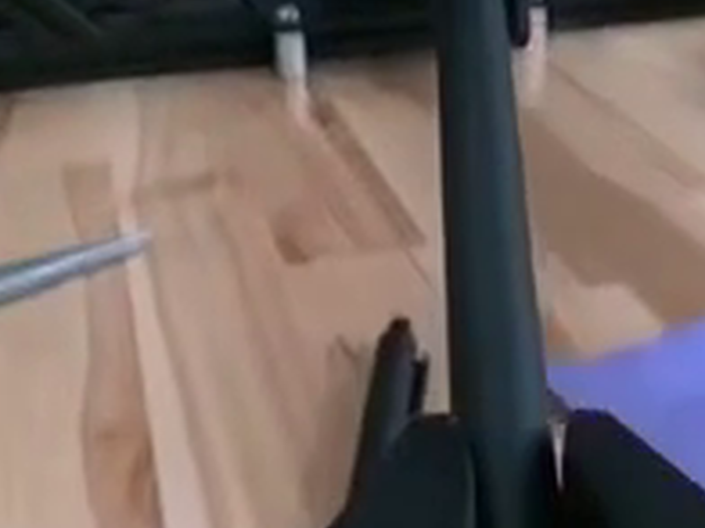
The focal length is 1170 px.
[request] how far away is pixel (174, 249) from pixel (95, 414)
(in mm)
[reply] around 85 mm
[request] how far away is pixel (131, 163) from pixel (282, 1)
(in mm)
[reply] around 118 mm
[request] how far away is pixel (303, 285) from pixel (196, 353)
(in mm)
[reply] around 44 mm
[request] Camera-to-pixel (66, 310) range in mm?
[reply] around 320 mm
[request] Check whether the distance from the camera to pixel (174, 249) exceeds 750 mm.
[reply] no
